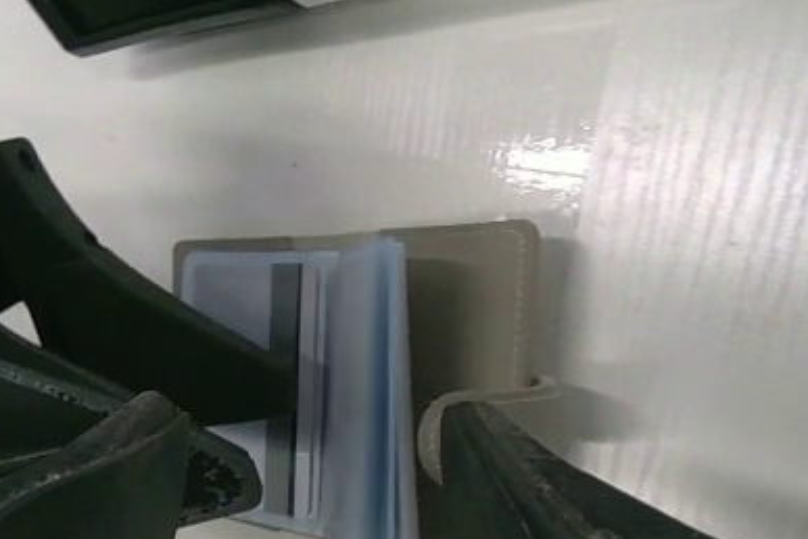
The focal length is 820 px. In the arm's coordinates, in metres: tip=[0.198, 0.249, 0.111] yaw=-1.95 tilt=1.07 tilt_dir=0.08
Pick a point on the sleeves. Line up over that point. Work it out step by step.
Sleeves: at (372, 400)
Where the gripper would land: (531, 392)
Error right in the picture ≈ -0.028 m
Error up in the picture ≈ -0.002 m
Picture right, in the arm's axes = (cos(yaw), sin(yaw)) = (cos(-1.95), sin(-1.95)) = (-0.370, -0.929)
Picture up, in the arm's axes = (-sin(yaw), cos(yaw)) = (0.929, -0.370)
Move = error right × picture right + error up × picture up = -0.028 × (-0.370, -0.929) + (-0.002) × (0.929, -0.370) = (0.009, 0.027) m
Goal = tip + move = (0.198, 0.249) + (0.009, 0.027) = (0.207, 0.276) m
Distance to move = √(0.009² + 0.027²) = 0.028 m
Lined up already (within 0.02 m)? 0.028 ≥ 0.02, so no
